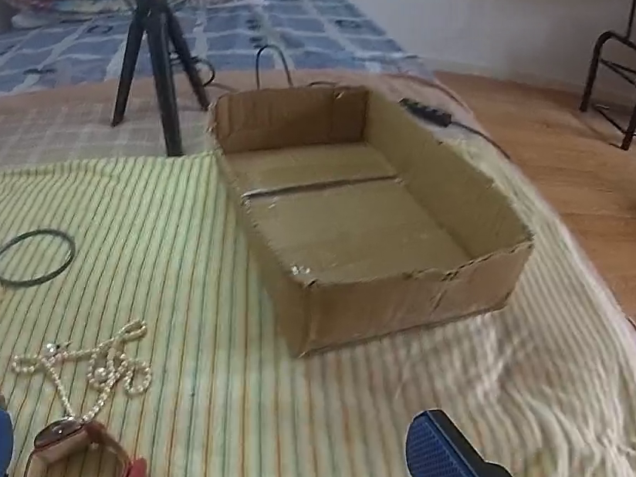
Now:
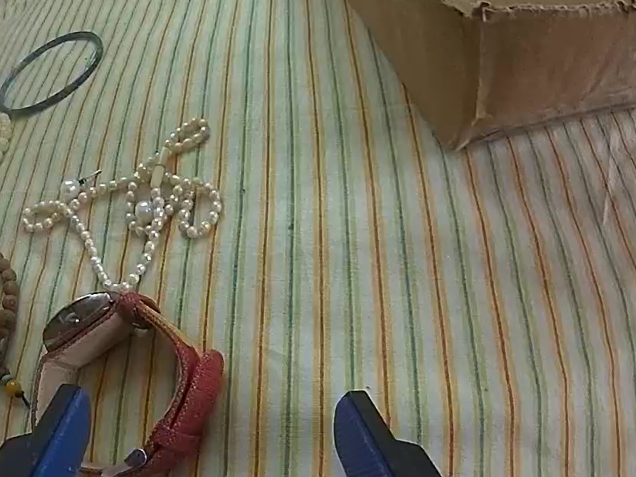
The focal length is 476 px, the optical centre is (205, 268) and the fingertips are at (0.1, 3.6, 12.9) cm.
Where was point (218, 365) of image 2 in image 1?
[144, 468]
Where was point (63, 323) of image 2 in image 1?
[51, 432]
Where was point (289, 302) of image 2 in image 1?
[189, 438]
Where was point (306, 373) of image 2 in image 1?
out of view
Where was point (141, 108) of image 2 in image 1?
[102, 304]
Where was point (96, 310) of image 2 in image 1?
[72, 427]
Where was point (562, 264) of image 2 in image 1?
[360, 423]
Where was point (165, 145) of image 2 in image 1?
[117, 334]
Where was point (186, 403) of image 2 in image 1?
out of view
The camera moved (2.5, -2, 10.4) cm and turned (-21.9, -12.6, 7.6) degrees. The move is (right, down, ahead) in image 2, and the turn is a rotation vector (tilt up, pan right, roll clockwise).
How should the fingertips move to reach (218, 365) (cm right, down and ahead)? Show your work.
Same point in image 1: (144, 468)
Lens distortion: too large to triangulate
Estimated depth: about 13.8 cm
Right of the camera = (x - centre x) * depth / focal length = (218 - 205) * 13.8 / 476 = 0.4 cm
Down from the camera = (y - centre y) * depth / focal length = (365 - 268) * 13.8 / 476 = 2.8 cm
Offset = (right, down, depth) - fingertips = (0.4, 2.8, 13.8) - (0.1, 3.6, 12.9) = (0.3, -0.8, 0.9) cm
Would the fingertips close on that exact spot? maybe
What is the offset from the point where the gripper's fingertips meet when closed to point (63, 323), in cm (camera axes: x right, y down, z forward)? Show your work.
Same point in image 1: (51, 432)
Lens distortion: too large to triangulate
Estimated depth: about 14.4 cm
Right of the camera = (x - centre x) * depth / focal length = (63 - 205) * 14.4 / 476 = -4.3 cm
Down from the camera = (y - centre y) * depth / focal length = (323 - 268) * 14.4 / 476 = 1.7 cm
Offset = (right, down, depth) - fingertips = (-4.3, 1.7, 14.4) - (0.1, 3.6, 12.9) = (-4.4, -1.9, 1.5) cm
Would the fingertips close on that exact spot? no
